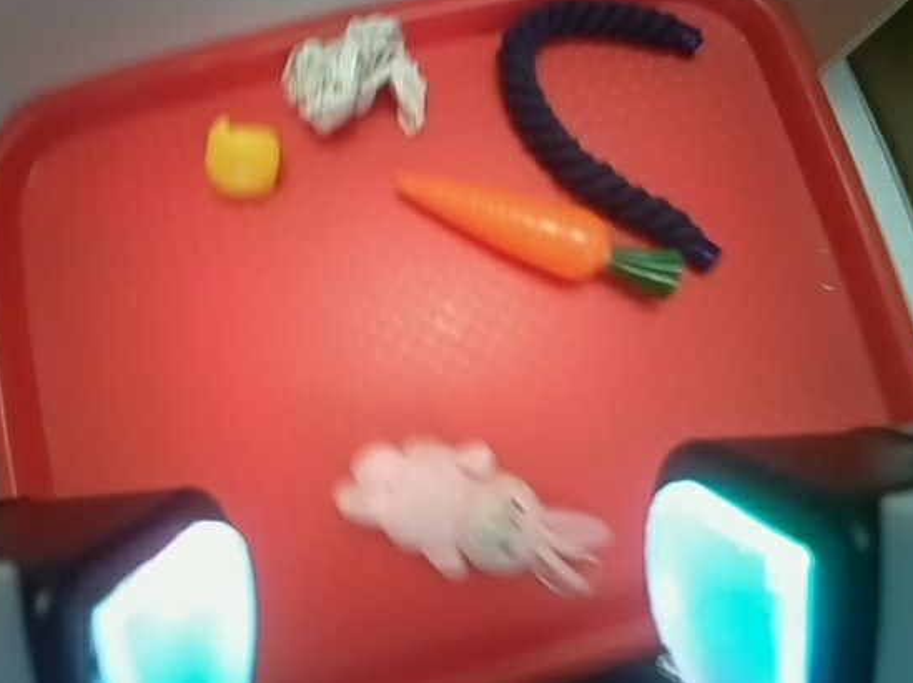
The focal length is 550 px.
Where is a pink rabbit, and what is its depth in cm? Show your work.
Pixel: (463, 517)
Endpoints: (443, 573), (504, 470)
Size in the image = √((504 − 443)² + (573 − 470)²) = 120 px
True size ≈ 4.6 cm
Distance = focal length × true size ÷ size in the image = 550 × 4.6 ÷ 120 = 21.1 cm
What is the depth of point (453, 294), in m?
0.246
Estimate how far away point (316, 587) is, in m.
0.224
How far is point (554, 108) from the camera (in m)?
0.263
